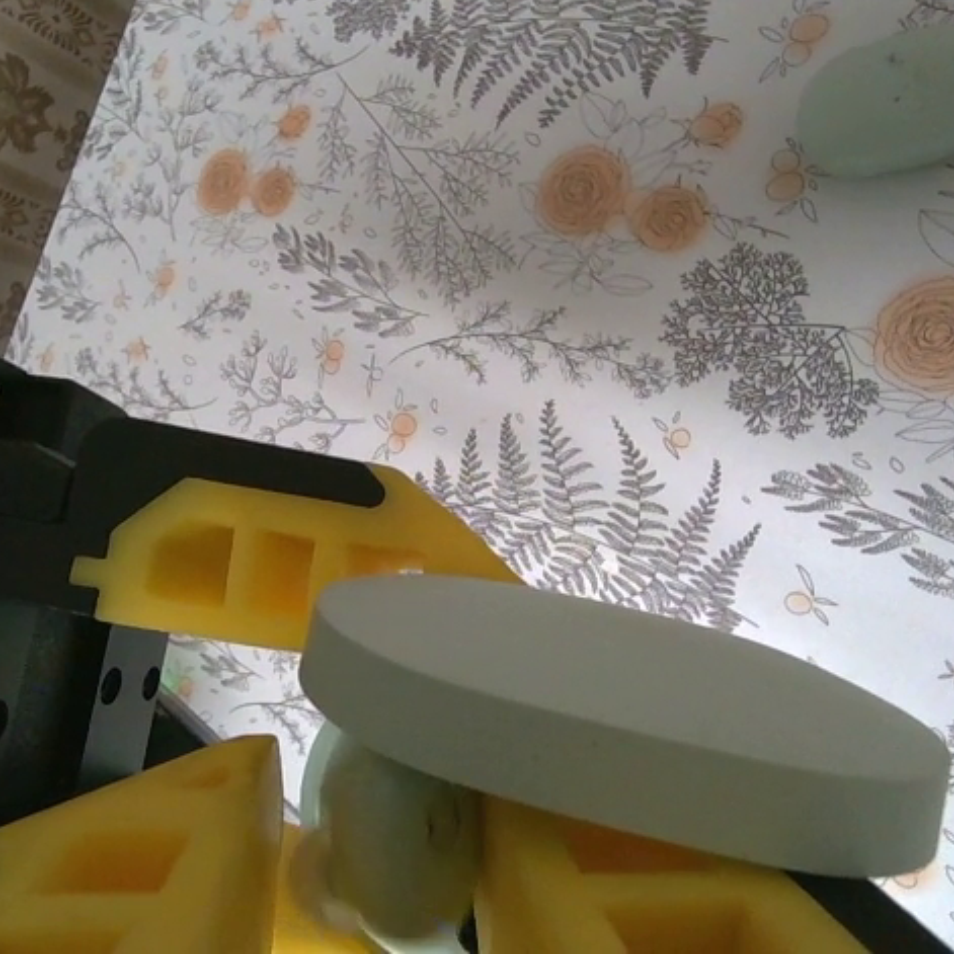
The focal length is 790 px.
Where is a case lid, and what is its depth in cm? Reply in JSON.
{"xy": [665, 730], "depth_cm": 6.2}
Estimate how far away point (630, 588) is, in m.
0.316
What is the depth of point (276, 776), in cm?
8.8
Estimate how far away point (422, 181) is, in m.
0.386
